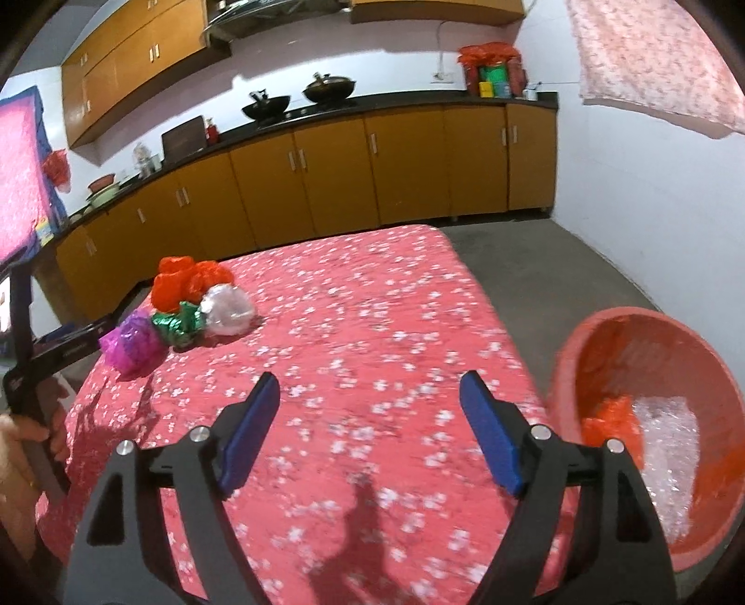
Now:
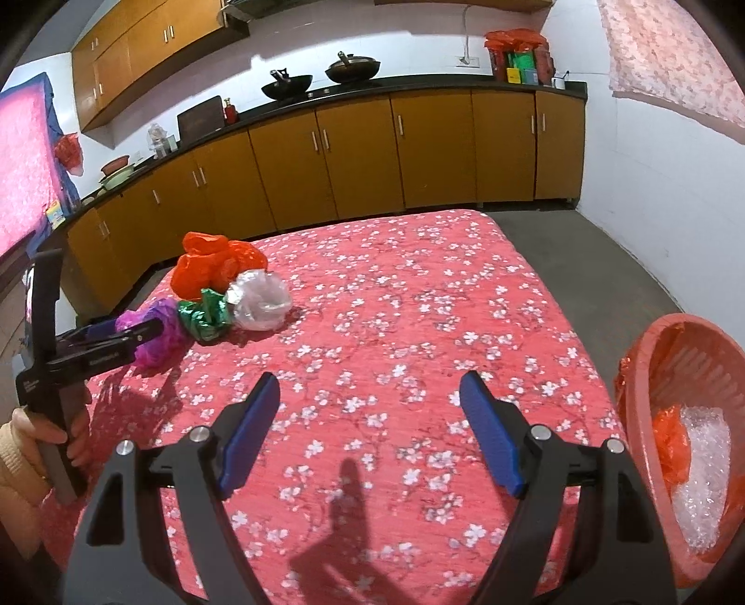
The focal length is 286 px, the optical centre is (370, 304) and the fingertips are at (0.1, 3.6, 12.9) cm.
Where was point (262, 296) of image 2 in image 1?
[230, 306]
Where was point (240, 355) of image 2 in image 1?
[212, 356]
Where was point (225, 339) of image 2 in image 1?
[199, 343]
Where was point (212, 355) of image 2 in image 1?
[189, 357]
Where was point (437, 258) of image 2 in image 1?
[383, 269]
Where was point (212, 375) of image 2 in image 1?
[189, 372]
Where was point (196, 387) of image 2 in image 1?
[176, 383]
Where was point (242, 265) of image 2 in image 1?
[207, 279]
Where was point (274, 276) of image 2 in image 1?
[239, 289]
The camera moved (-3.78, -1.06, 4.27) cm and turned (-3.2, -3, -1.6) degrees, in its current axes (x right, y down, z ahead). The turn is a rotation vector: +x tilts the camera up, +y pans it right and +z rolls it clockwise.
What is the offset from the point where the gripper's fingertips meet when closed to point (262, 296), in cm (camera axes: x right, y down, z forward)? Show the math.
Match in image 1: (230, 306)
Lens distortion: too large to triangulate
Depth by eye ≈ 23.3 cm
Right of the camera ≈ -9.2 cm
Down from the camera ≈ -0.7 cm
Offset = (right, down, depth) − fingertips = (-9.2, -0.7, 23.3) − (0.1, 3.6, 12.9) = (-9.3, -4.3, 10.4) cm
Between the fingers? no
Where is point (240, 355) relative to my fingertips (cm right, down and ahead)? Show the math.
Match in image 1: (212, 356)
Lens distortion: too large to triangulate
Depth by eye ≈ 23.1 cm
Right of the camera ≈ -11.5 cm
Down from the camera ≈ 4.6 cm
Offset = (right, down, depth) − fingertips = (-11.5, 4.6, 23.1) − (0.1, 3.6, 12.9) = (-11.6, 1.0, 10.2) cm
Between the fingers? no
